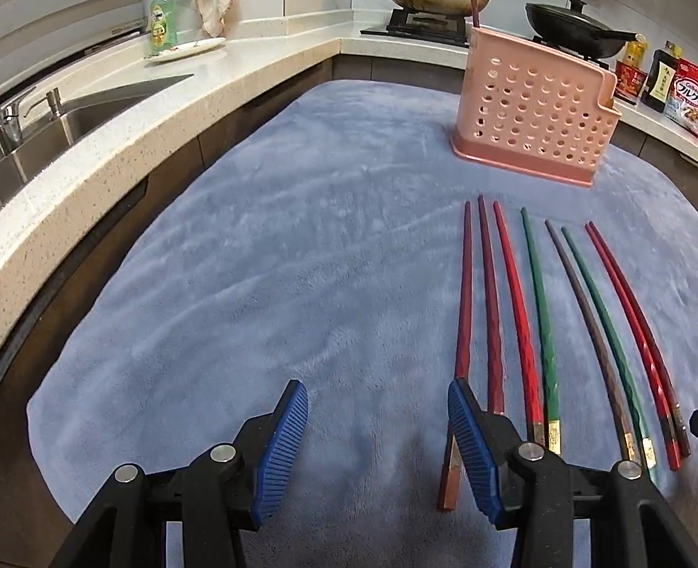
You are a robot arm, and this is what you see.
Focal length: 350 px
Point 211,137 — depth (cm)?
39.0
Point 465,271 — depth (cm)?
22.9
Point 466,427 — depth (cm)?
8.9
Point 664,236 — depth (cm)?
29.0
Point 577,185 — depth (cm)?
33.8
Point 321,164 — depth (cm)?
32.1
